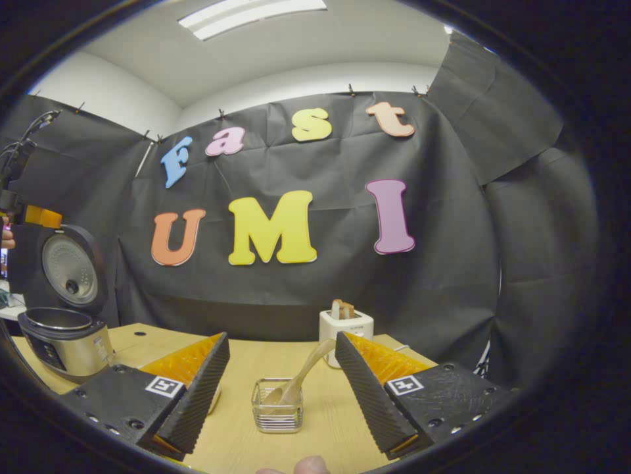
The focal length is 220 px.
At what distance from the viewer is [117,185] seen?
899 millimetres

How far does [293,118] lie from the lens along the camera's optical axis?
1016mm

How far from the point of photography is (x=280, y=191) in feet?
2.85

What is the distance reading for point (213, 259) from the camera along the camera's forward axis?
0.82 meters

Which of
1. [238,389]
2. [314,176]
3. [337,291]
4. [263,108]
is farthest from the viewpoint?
[263,108]

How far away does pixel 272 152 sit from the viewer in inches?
37.54

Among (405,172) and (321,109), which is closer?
(405,172)

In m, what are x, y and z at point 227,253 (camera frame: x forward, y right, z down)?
(0.824, -0.353, 0.069)

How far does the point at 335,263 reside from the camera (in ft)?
2.46

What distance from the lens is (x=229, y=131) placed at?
3.554ft

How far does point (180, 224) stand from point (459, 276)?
49.13 inches

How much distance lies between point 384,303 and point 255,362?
0.49m

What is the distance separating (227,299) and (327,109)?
117.3 centimetres

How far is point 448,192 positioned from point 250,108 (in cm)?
123.0

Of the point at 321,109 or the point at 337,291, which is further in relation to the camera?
the point at 321,109

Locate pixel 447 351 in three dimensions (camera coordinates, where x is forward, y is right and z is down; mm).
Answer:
(611, 543, 467)

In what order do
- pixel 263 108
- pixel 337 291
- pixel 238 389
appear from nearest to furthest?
pixel 238 389 < pixel 337 291 < pixel 263 108

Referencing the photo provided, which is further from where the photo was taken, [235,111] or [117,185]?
[235,111]

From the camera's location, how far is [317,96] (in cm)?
105.8

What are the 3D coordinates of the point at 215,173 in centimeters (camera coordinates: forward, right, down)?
(97.2, -48.8, -37.9)

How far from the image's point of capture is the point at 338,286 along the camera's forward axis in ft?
2.43

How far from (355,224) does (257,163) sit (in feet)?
1.83

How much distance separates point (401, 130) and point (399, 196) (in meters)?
0.42
